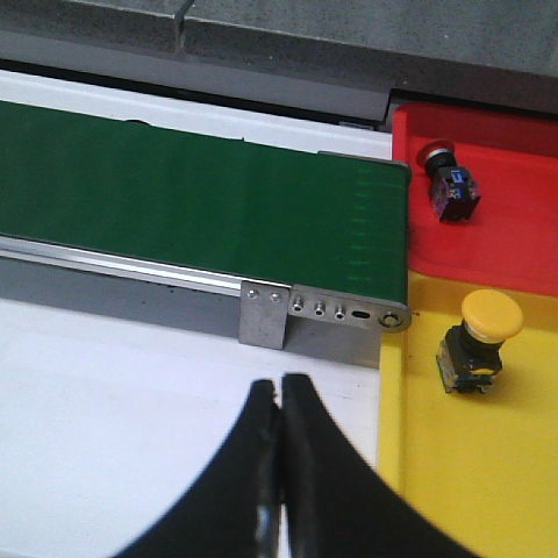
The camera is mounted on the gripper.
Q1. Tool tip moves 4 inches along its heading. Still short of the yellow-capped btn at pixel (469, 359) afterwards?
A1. yep

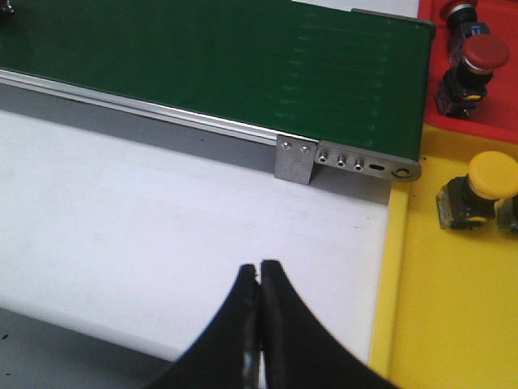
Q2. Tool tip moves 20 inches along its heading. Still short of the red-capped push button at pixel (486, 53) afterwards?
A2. nope

